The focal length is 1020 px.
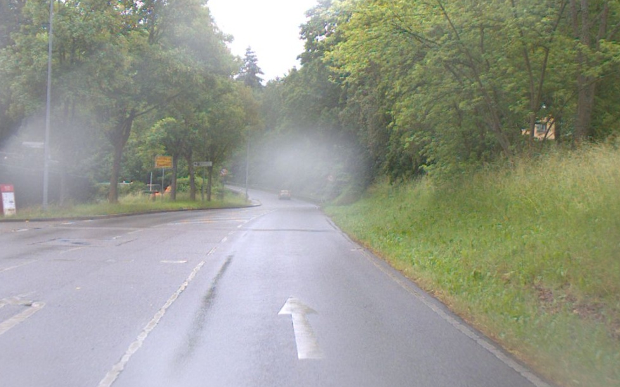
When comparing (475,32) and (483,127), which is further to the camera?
(483,127)

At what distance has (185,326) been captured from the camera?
10.5 m

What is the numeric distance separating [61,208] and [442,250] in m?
25.2

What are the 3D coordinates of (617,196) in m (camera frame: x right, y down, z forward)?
(5.27, 0.05, 17.63)

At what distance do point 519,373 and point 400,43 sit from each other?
2232 centimetres

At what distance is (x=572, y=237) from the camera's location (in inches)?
709

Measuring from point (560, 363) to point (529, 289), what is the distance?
6027mm

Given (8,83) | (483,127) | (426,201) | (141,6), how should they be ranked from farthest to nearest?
(141,6) → (8,83) → (426,201) → (483,127)

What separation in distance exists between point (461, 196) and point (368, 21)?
23.9ft

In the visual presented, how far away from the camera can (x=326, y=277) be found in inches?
636

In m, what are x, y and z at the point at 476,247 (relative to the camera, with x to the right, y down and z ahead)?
(3.48, 1.08, 21.51)

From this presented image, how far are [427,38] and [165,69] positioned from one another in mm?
23009

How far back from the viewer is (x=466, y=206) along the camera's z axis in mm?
30399

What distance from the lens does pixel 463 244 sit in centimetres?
2256

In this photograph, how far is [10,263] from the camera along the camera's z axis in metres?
18.2

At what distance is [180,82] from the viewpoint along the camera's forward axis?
49.8 m

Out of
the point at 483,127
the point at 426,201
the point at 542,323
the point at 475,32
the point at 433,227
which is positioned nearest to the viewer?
the point at 542,323

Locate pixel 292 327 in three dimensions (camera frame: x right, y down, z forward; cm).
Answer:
(-18, 133, 1065)

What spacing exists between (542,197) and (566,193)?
1.19m

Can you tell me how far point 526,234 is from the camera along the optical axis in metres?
20.5

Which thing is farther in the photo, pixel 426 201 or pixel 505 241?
pixel 426 201

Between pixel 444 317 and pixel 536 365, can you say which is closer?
pixel 536 365

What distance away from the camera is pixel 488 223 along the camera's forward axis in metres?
24.5
